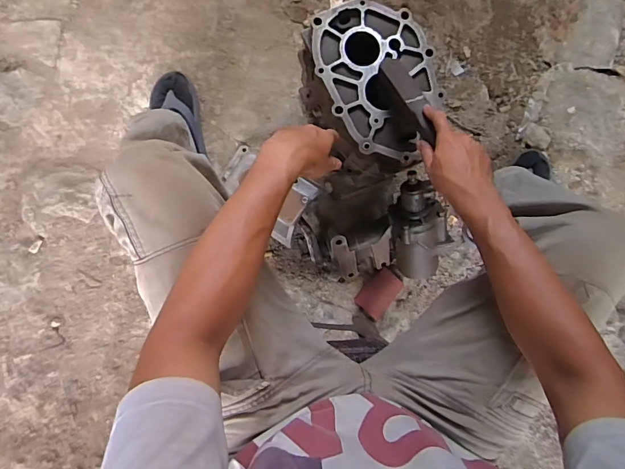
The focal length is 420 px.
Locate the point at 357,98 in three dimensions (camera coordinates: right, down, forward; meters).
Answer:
(0.070, -0.215, 0.655)

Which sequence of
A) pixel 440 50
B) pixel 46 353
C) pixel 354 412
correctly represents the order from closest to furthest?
pixel 354 412 < pixel 46 353 < pixel 440 50

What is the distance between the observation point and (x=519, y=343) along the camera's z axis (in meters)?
0.429

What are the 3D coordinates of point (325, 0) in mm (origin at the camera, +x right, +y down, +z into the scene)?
(28, -504, 895)

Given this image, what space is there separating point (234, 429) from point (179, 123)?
18.16 inches

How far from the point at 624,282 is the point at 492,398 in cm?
18.9

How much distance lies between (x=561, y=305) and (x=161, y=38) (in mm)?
860

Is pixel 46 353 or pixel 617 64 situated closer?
pixel 46 353

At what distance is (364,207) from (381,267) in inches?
5.38

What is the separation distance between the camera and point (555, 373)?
0.388m

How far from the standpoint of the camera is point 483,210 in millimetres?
477

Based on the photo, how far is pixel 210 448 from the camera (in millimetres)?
287

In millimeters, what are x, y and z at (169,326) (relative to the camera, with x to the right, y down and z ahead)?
(-119, 77, 348)

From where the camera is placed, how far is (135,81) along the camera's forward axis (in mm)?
858

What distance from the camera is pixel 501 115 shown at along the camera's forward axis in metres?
0.903

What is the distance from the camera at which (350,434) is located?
1.324 feet

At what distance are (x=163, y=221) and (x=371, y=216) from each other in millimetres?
582

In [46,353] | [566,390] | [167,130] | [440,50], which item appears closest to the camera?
[566,390]

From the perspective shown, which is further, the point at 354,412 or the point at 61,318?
the point at 61,318

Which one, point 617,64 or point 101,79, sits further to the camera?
point 617,64

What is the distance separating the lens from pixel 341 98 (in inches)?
25.69

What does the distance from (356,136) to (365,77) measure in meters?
0.096

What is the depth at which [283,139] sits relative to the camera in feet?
1.505
